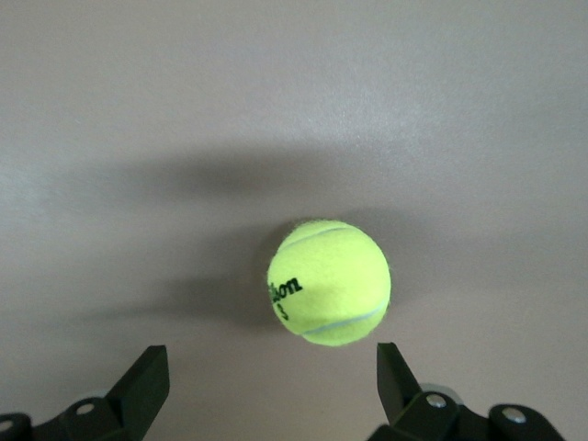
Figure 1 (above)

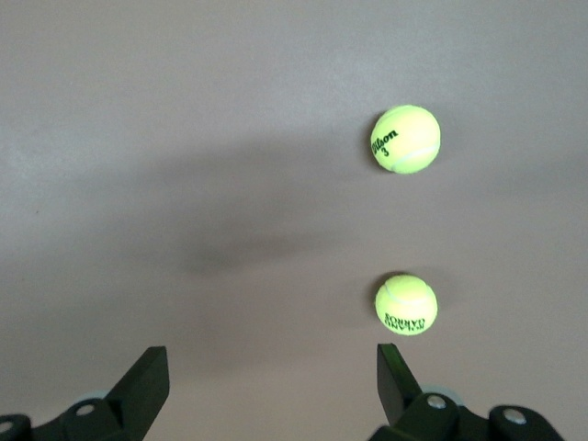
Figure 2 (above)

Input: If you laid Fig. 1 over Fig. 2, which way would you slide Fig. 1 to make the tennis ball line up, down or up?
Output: up
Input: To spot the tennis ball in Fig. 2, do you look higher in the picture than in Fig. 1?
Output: yes
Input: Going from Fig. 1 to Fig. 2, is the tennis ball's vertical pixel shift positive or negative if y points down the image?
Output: negative
